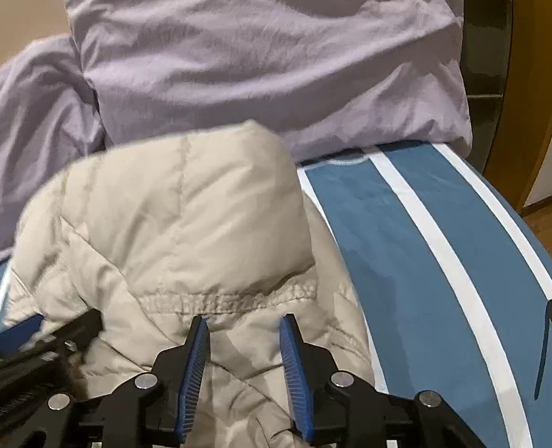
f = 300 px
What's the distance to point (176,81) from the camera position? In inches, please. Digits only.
12.6

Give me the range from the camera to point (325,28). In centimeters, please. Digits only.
34.0

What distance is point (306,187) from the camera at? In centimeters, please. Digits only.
38.9

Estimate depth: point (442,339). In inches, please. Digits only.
8.9

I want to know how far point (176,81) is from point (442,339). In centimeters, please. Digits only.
40.1

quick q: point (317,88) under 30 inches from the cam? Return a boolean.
True

